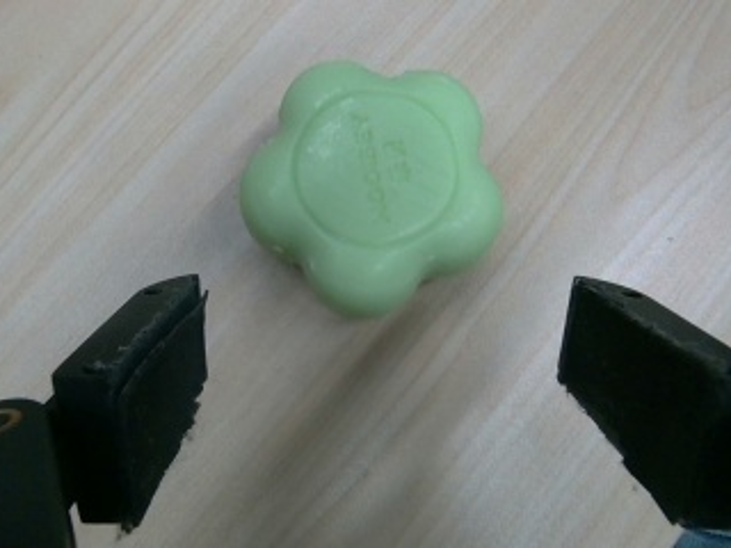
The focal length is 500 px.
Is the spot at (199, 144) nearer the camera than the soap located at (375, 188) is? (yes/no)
No
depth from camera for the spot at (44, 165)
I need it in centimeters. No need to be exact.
15
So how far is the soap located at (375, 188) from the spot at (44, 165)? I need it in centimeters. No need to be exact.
11
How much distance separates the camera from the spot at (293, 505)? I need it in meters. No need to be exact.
0.14
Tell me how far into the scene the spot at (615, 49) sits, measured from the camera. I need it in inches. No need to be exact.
6
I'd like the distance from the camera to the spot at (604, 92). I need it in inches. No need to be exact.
6
